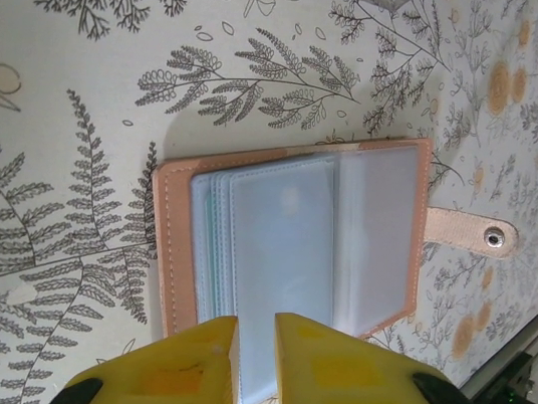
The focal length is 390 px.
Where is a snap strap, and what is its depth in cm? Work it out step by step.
Position in the image: (473, 233)
Opposite edges: (466, 249), (474, 215)
Span in pixels = sqrt((474 - 466)**2 + (249 - 215)**2) = 35 px
Physical span ~ 2.0 cm
Distance from the camera = focal length * physical span / span in pixels = 390 * 2.0 / 35 = 22.3 cm
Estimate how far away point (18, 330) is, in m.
0.110
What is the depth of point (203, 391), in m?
0.060
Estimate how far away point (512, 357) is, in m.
0.434
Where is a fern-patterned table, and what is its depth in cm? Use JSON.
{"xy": [56, 99], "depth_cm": 10.6}
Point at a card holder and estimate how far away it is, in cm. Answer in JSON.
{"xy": [297, 240], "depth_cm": 15.7}
